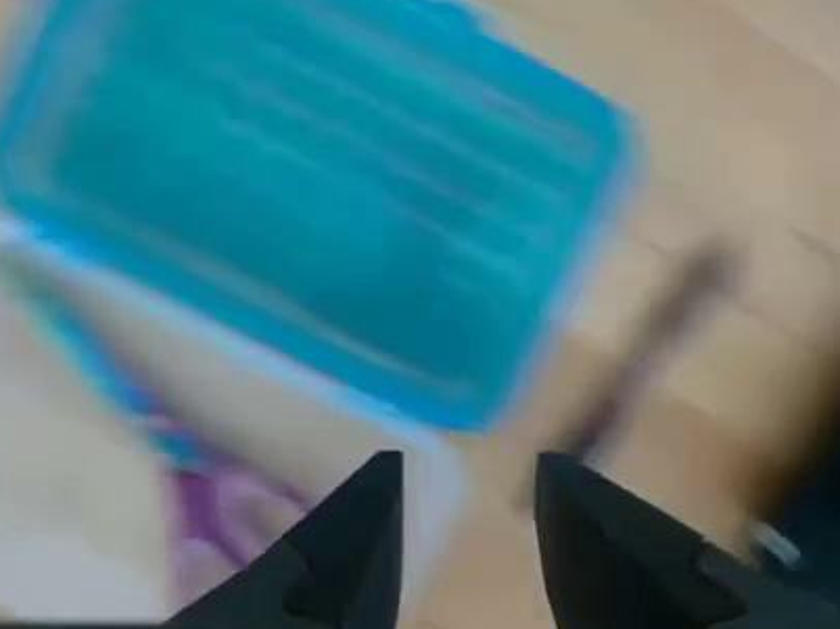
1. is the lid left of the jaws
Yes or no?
Yes.
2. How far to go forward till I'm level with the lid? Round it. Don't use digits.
Nineteen centimetres.
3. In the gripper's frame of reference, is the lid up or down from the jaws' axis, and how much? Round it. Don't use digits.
Up by four centimetres.
